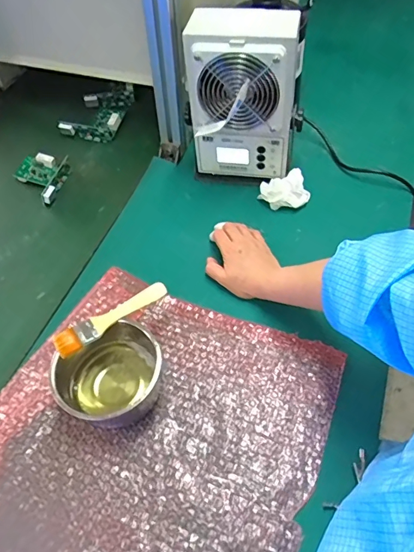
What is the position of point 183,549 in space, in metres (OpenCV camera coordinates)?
(-0.024, 0.279, 0.441)

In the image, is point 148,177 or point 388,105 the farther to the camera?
point 388,105

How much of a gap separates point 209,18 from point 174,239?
0.359m

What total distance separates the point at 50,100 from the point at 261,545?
892 millimetres

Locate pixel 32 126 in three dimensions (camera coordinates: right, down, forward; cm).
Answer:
(-36.1, -31.0, 92.0)

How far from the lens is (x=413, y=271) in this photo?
0.338 metres

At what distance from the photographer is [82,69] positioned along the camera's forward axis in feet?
2.709

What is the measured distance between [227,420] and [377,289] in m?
0.257

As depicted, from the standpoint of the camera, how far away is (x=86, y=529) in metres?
0.456

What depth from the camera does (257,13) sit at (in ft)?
1.956

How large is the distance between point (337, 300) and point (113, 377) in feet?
0.990

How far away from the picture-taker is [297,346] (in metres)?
0.569

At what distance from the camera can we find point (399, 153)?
95.2 cm

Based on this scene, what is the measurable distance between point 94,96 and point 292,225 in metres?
0.502

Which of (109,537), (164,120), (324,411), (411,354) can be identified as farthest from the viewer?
(164,120)

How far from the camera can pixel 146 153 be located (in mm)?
832

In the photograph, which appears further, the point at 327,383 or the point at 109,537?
the point at 327,383

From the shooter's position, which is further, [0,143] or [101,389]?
[0,143]

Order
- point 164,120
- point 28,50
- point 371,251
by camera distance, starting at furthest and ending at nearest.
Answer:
point 28,50
point 164,120
point 371,251

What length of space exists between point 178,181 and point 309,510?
560 millimetres

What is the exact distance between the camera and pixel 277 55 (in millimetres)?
566

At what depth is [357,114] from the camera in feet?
3.294

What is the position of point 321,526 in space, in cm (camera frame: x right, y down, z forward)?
(12.0, 26.1, 44.7)
